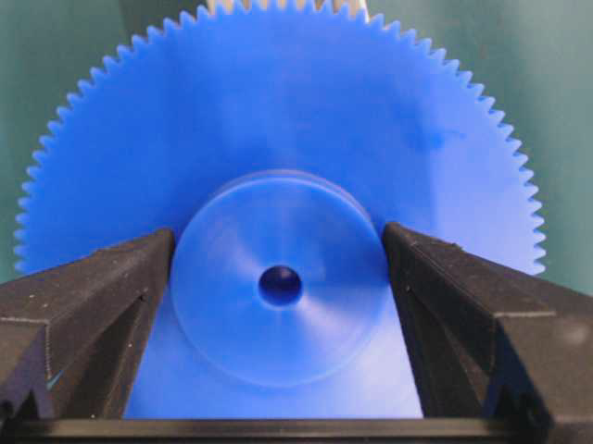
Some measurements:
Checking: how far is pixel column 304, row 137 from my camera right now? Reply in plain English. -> The z-distance from the camera to pixel column 304, row 137 is 0.170 meters.
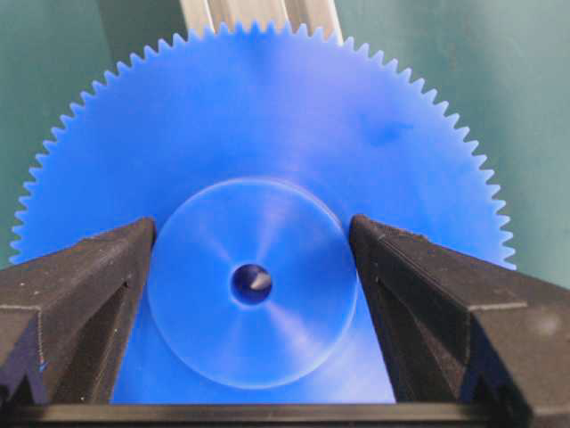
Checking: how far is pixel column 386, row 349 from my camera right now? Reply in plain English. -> The z-distance from the camera to pixel column 386, row 349 is 0.140 meters.
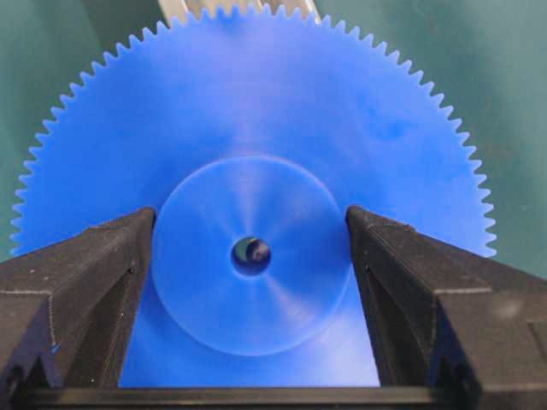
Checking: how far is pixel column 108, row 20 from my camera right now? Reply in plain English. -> The z-distance from the camera to pixel column 108, row 20 is 0.269 meters.
